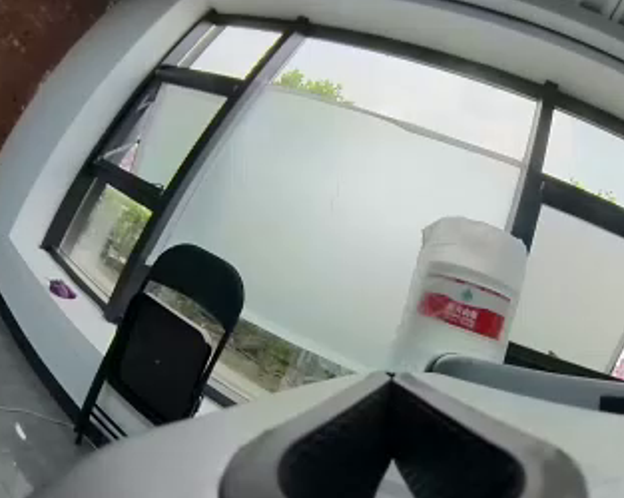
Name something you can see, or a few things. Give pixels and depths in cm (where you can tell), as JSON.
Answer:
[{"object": "water bottle", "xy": [467, 295]}, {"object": "folding chair", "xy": [172, 339], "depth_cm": 105.5}]

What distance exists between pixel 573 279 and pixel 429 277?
3.226 ft

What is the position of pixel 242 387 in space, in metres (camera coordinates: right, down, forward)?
(-0.328, 0.618, 1.334)

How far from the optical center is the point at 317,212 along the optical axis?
4.639ft

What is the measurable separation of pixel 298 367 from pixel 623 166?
1.979 metres

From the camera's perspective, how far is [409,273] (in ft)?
4.045

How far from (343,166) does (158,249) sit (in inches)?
41.61

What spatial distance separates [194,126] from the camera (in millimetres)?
1854

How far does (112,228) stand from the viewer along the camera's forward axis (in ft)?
6.249

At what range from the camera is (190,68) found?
185.6cm

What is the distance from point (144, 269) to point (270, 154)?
0.885m

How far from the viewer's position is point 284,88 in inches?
65.58

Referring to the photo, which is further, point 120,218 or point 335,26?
point 120,218

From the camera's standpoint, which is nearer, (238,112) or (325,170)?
(325,170)

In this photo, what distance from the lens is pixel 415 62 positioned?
1.483m

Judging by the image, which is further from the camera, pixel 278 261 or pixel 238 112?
pixel 238 112

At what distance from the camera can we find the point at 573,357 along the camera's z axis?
3.180ft

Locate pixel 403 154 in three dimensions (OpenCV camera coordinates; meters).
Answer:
(0.433, -0.462, 1.362)
